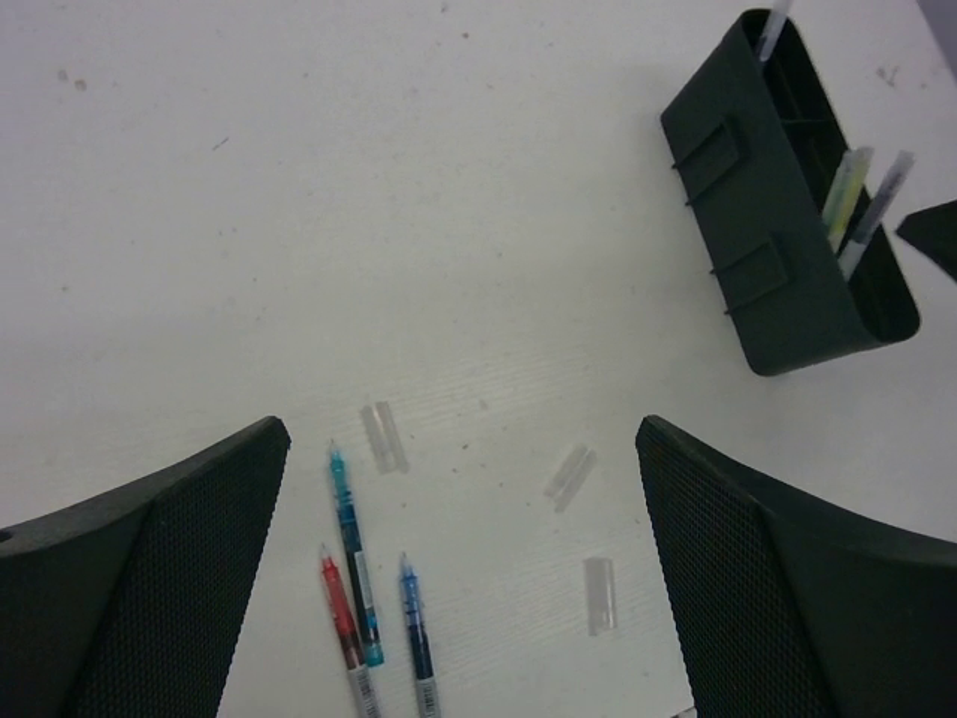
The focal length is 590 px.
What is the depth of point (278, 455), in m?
0.148
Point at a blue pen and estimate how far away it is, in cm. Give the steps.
Location: (367, 620)
Endpoints: (332, 443), (375, 664)
Span in the image = sqrt((375 - 332)^2 + (664 - 443)^2) = 225 px
Actual span: about 12.1 cm
Depth = focal length * actual span / span in the image = 590 * 12.1 / 225 = 31.7 cm
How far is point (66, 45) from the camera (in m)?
0.354
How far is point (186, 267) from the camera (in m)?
0.339
